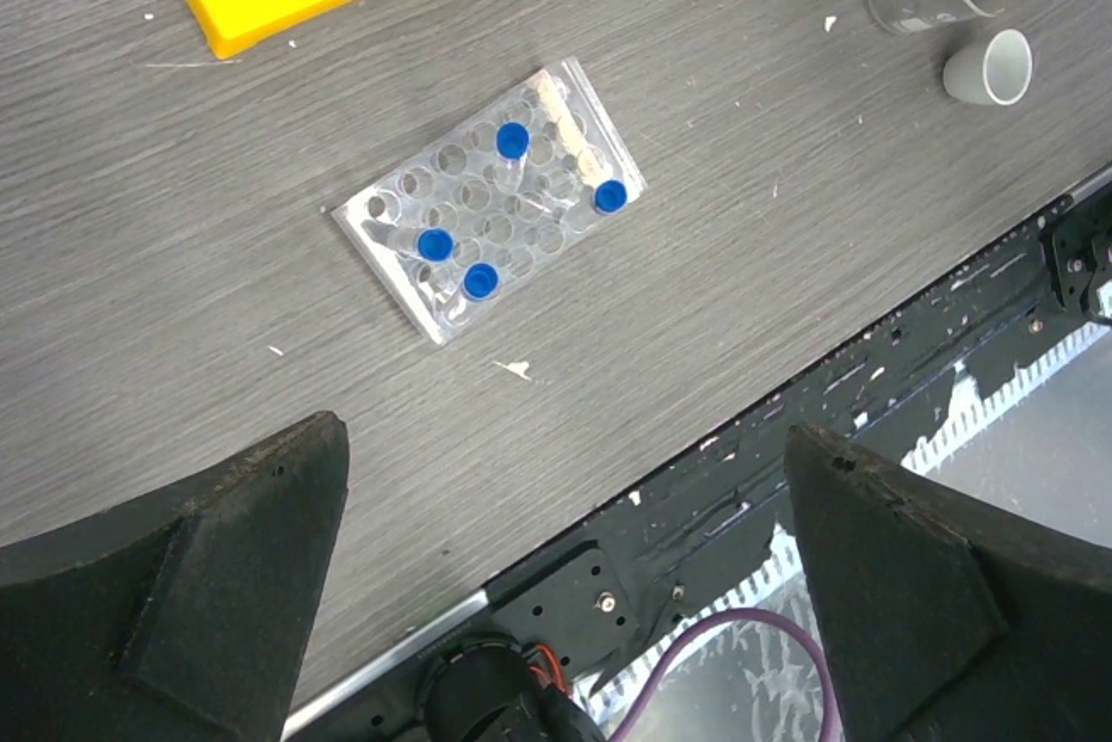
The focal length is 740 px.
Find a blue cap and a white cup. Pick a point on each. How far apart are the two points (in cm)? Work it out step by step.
Blue cap: at (519, 145), depth ≈ 29.3 cm
White cup: at (988, 70), depth ≈ 45.4 cm
Gap across the image ≈ 29.4 cm
Depth gap = 45.4 - 29.3 = 16.1 cm
Total distance = sqrt(gap across the image^2 + depth gap^2) = sqrt(29.4^2 + 16.1^2) = 33.5 cm
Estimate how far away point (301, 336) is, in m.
0.346
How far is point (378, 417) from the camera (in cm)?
36.8
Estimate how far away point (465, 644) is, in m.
0.400
